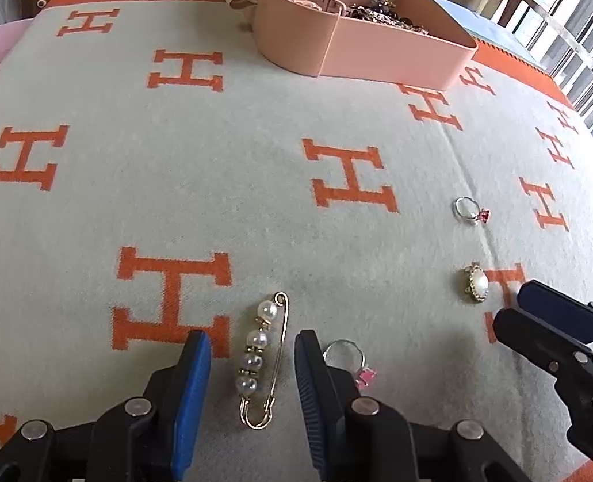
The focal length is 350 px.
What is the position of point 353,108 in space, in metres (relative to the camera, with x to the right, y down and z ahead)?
(0.037, -0.083, 0.211)

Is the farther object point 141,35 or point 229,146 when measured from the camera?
point 141,35

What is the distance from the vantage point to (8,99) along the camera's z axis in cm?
15.4

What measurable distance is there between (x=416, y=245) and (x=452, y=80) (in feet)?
0.551

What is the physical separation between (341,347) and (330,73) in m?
0.176

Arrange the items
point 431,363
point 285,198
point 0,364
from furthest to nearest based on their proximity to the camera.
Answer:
point 285,198
point 431,363
point 0,364

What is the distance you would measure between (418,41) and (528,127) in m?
0.165

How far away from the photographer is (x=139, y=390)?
0.365 ft

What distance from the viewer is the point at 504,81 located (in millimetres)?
317

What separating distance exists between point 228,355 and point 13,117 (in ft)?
0.604

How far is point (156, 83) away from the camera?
0.184 metres

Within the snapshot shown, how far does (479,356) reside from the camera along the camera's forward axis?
152 mm

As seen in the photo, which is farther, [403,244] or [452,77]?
[452,77]

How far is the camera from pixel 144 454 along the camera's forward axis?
0.059m

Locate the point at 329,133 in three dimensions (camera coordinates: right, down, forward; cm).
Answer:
(1.9, -6.1, 19.4)

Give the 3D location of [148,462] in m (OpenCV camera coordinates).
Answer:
(-0.029, 0.046, 0.057)

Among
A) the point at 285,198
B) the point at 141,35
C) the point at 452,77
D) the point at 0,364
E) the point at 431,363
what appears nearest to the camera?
the point at 0,364

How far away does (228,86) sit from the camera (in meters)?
0.195

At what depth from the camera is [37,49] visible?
18.0 centimetres

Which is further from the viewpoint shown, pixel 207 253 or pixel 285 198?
pixel 285 198

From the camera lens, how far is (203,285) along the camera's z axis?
0.136 meters

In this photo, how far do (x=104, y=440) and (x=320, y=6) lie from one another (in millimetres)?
308

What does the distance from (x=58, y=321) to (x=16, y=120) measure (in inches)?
5.10
